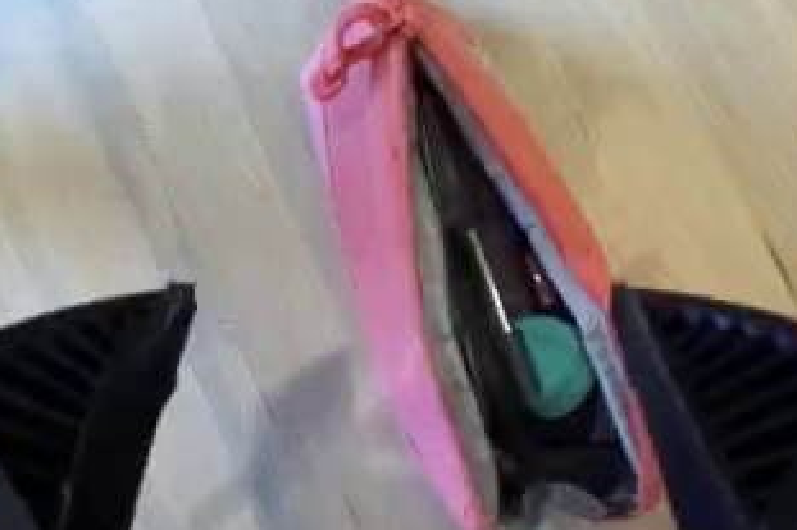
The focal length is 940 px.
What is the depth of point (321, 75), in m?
0.34
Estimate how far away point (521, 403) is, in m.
0.37
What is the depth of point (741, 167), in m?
0.41
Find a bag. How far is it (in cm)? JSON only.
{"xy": [470, 247], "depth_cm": 37.3}
